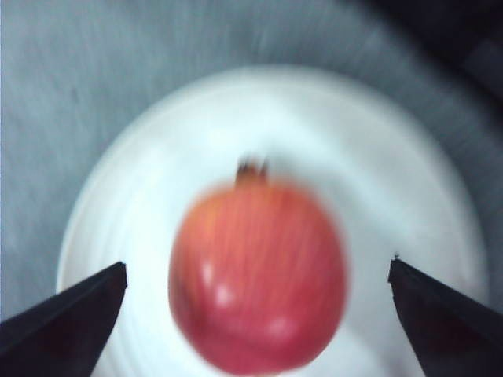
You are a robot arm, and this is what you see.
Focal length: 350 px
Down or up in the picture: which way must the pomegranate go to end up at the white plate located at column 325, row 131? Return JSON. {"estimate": "up"}
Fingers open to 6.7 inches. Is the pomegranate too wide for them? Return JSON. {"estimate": false}
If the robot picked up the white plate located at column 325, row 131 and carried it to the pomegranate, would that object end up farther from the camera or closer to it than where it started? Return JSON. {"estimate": "closer"}
